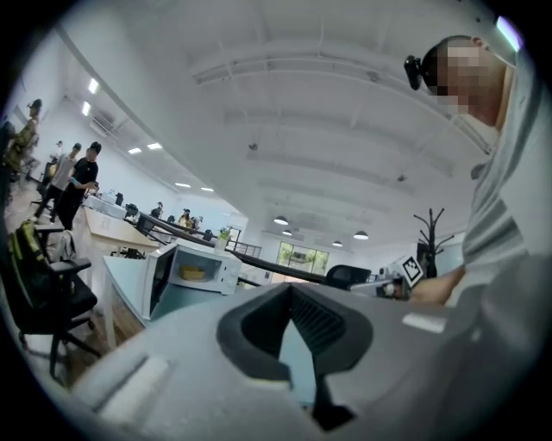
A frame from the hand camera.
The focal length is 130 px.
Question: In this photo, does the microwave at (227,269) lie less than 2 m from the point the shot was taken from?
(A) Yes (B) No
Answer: A

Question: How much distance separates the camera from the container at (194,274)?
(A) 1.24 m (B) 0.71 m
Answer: B

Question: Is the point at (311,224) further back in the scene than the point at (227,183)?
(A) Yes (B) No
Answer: A

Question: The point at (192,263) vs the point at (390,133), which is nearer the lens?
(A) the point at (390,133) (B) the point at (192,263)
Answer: B

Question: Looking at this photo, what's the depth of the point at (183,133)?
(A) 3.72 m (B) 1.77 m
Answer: B

